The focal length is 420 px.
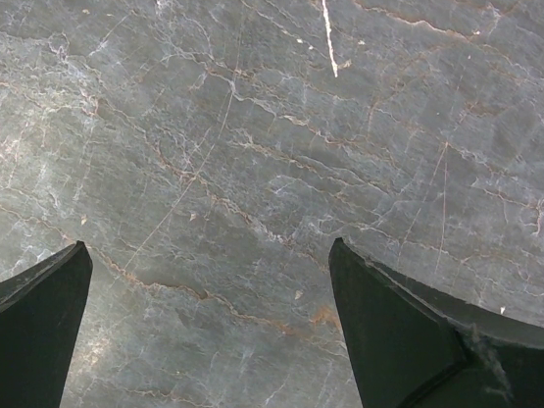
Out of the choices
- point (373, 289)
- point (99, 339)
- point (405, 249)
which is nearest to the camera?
point (373, 289)

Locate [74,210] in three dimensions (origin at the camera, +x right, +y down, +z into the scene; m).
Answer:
(-0.103, 0.003, 0.211)

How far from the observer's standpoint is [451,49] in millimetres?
254

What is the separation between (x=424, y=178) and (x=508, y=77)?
0.252 ft

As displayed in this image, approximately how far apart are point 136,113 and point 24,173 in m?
0.066

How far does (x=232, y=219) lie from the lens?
9.03 inches

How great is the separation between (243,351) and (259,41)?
16.9 cm

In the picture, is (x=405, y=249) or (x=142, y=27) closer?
(x=142, y=27)

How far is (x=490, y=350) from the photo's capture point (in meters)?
0.067

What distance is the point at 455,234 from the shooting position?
258 millimetres

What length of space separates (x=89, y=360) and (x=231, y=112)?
6.03 inches

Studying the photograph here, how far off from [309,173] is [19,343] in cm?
17.6

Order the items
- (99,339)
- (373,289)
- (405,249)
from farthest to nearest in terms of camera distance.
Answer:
(405,249), (99,339), (373,289)

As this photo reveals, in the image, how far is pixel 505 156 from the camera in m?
0.263

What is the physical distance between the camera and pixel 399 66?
0.248 m

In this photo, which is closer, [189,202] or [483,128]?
[189,202]

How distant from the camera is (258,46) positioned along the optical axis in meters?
0.230

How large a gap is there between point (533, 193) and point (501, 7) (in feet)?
0.357

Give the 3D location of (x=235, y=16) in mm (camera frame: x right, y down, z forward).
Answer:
(-20, -101, 227)

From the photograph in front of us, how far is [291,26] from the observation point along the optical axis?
234mm

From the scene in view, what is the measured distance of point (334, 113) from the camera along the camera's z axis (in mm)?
240

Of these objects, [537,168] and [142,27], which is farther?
[537,168]

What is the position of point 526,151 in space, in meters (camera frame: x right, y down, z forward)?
(0.146, -0.030, 0.266)
